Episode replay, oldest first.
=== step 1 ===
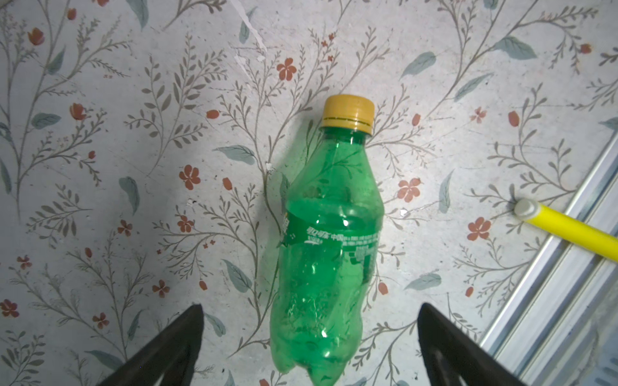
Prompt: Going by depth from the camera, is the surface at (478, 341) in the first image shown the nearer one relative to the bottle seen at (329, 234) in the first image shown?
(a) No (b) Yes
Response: (a) No

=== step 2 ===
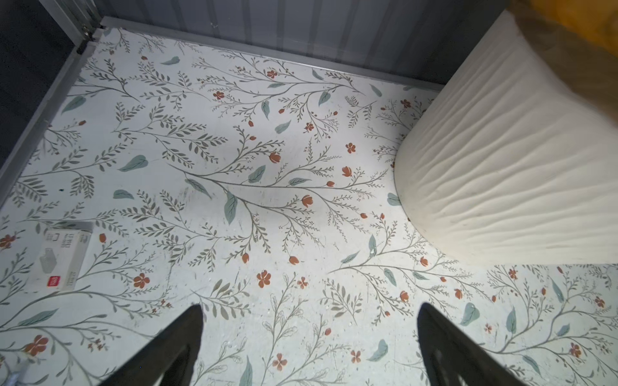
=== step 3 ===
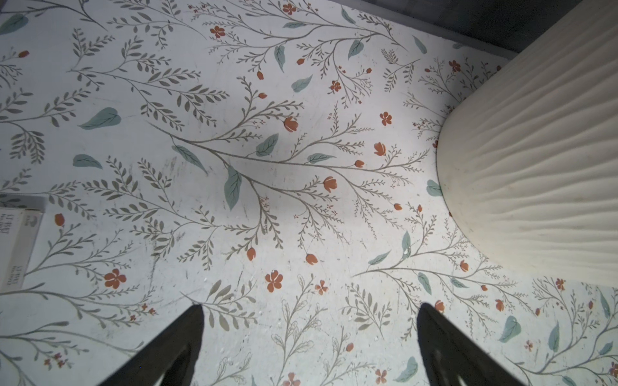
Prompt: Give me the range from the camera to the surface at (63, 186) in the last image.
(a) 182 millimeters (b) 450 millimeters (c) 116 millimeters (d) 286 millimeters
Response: (a) 182 millimeters

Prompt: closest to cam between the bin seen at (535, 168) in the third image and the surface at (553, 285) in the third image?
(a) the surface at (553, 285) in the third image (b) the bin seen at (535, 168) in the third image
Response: (b) the bin seen at (535, 168) in the third image

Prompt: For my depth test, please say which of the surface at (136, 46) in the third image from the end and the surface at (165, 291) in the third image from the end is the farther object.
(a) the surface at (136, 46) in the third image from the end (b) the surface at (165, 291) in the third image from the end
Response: (b) the surface at (165, 291) in the third image from the end

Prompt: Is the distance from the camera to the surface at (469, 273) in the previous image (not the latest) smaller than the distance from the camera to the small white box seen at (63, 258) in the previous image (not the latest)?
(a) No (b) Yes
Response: (a) No

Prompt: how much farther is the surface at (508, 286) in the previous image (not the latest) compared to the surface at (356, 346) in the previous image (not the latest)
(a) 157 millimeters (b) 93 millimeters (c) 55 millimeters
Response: (c) 55 millimeters

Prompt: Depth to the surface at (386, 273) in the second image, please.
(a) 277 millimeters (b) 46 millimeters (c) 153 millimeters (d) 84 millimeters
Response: (a) 277 millimeters

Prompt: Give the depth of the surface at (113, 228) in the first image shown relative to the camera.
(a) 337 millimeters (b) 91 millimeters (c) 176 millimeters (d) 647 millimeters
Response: (c) 176 millimeters

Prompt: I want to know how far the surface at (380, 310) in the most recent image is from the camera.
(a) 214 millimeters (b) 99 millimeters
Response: (a) 214 millimeters

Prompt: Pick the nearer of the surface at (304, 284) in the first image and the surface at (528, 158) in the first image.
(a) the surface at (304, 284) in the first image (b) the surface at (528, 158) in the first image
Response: (a) the surface at (304, 284) in the first image

